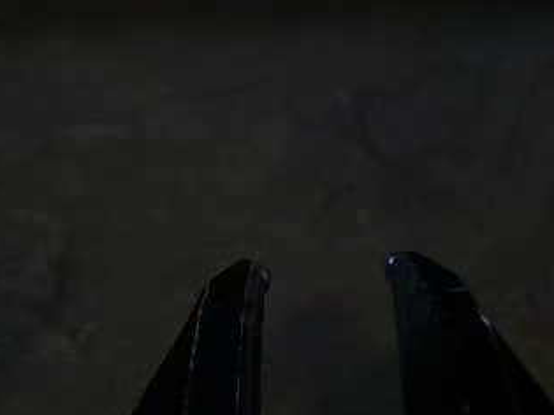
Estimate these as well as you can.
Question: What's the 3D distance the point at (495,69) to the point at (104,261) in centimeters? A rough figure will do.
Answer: 20 cm

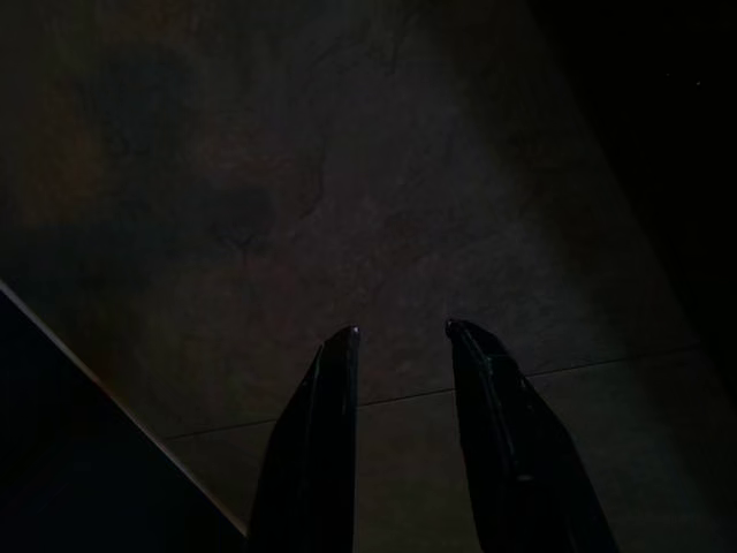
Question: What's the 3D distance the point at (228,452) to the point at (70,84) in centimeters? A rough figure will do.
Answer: 32 cm

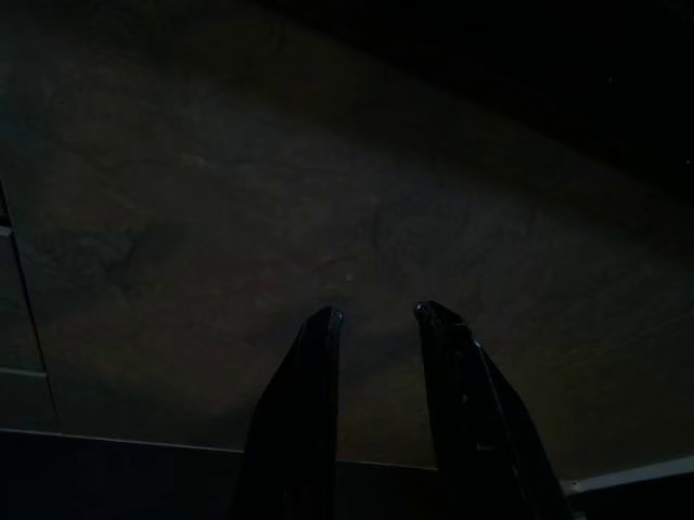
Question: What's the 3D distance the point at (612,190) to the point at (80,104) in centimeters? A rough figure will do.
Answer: 29 cm

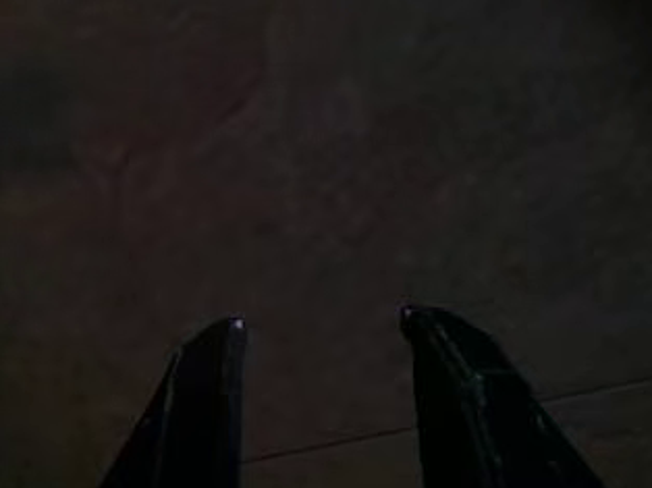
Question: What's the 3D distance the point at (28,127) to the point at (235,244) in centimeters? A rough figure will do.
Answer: 10 cm

